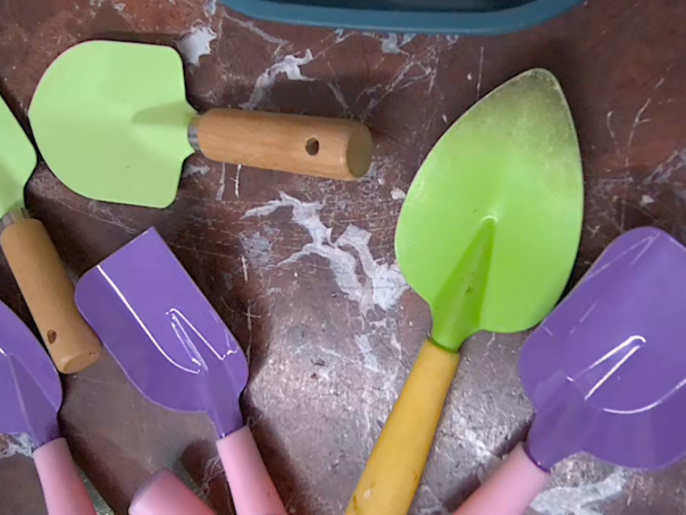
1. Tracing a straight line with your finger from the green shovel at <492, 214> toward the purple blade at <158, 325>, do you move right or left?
left
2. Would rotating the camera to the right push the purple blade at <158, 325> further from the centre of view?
yes
